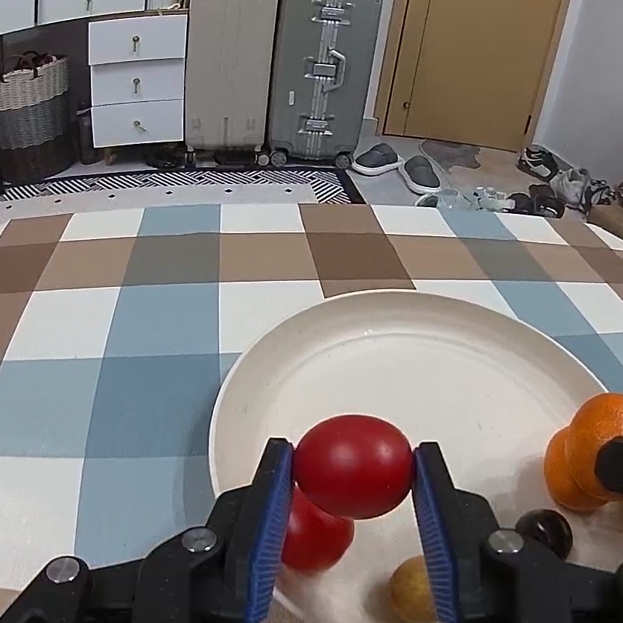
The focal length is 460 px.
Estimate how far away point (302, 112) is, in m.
1.607
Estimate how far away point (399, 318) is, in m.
0.282
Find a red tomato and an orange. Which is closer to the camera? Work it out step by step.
Red tomato: pixel (355, 464), depth ≈ 11.4 cm
Orange: pixel (561, 487), depth ≈ 19.4 cm
Depths: 11.4 < 19.4
Closer: red tomato
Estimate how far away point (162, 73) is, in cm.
140.9
